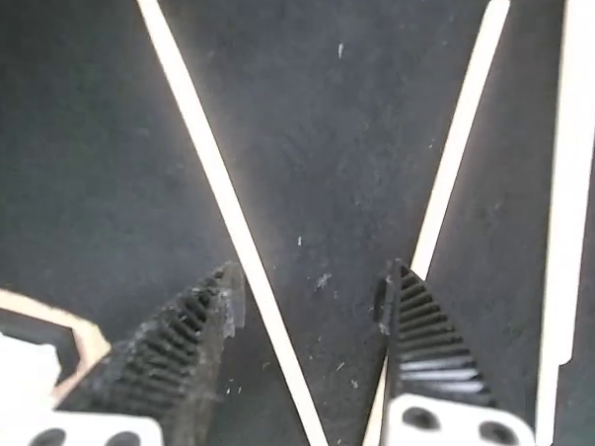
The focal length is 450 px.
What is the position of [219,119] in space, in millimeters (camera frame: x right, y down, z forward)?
(-23, -30, 131)

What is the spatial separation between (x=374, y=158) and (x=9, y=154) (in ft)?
0.352

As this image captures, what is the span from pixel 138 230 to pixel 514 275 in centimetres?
13.6

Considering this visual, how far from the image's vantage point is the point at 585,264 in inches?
6.97

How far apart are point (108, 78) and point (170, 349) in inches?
2.98

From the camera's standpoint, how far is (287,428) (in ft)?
0.577

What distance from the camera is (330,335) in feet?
0.542

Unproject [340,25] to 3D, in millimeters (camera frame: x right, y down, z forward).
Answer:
(12, -57, 129)

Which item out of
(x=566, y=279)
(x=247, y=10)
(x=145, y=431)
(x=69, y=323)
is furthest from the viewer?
(x=566, y=279)

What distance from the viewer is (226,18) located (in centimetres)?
12.2

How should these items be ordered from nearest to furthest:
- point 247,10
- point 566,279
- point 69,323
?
point 247,10, point 69,323, point 566,279

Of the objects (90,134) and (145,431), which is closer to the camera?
(145,431)

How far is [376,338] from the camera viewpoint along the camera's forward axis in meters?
0.170

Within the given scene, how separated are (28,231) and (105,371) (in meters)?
0.066

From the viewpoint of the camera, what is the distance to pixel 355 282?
16.0 centimetres

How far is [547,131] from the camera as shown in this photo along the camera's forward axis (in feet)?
0.505

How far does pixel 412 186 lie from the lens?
151 mm

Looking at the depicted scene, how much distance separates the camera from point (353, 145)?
14.2cm

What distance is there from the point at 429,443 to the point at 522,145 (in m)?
0.115

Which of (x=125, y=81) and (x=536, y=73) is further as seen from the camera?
(x=536, y=73)

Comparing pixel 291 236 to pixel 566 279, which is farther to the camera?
pixel 566 279

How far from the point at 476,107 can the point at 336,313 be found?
8.4 centimetres

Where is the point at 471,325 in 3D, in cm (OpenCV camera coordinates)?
(6.7, 3.9, 17.6)
